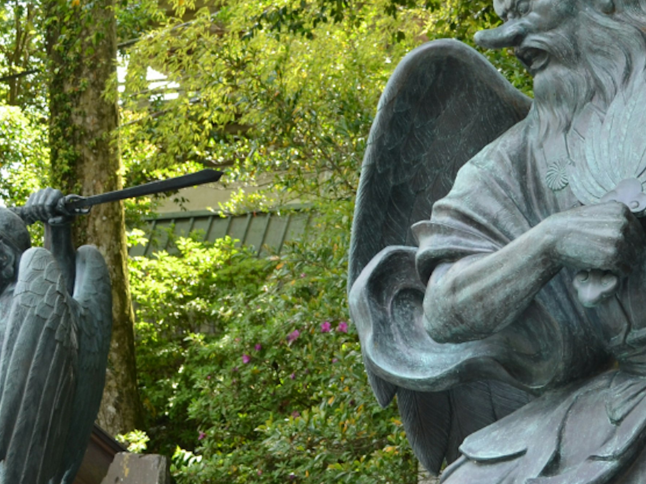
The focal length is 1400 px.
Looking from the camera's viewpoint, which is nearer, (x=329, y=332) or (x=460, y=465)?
(x=460, y=465)

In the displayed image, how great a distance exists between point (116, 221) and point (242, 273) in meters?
2.41

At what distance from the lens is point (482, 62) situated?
8.38ft

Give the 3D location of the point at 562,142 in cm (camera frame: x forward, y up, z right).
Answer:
(230, 16, 40)

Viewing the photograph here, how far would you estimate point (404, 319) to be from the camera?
2.38m

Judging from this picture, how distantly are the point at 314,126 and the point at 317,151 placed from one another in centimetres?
19

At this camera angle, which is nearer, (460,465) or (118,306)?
(460,465)

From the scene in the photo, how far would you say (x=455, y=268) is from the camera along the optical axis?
2184 millimetres

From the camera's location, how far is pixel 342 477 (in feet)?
29.5

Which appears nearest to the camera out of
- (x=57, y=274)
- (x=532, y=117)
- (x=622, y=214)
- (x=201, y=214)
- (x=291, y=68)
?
(x=622, y=214)

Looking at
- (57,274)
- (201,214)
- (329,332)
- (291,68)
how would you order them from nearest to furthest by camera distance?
1. (57,274)
2. (329,332)
3. (291,68)
4. (201,214)

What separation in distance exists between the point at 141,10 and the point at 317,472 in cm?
341

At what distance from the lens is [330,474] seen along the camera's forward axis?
29.8 feet

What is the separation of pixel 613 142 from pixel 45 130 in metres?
12.0

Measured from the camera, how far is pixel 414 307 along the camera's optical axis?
239cm

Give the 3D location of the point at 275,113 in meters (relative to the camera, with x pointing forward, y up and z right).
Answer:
(10.68, 0.98, -0.35)

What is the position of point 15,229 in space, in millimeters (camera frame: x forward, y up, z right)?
(4716, 43, -1000)

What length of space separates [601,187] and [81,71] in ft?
36.3

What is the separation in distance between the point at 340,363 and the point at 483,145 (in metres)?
6.50

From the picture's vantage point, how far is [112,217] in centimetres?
1270

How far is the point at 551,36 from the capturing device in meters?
2.31

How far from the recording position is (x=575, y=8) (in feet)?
7.56

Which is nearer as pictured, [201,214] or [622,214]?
[622,214]
